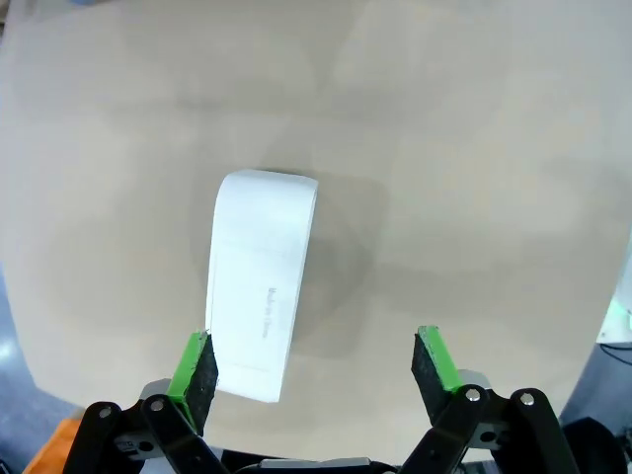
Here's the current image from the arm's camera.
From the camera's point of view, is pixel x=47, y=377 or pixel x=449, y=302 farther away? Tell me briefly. Pixel x=47, y=377 lies farther out.
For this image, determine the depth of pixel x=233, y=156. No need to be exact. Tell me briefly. Looks like 0.23 meters.
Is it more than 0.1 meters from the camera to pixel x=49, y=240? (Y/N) Y
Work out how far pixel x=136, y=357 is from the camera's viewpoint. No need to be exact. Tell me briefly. The camera is 0.28 meters from pixel x=136, y=357.
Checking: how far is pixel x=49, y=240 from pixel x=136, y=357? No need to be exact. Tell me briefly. Estimated: 0.13 meters.
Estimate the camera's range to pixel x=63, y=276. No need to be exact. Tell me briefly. Maybe 0.26 meters.
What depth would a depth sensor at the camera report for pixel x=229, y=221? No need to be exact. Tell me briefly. 0.17 meters.
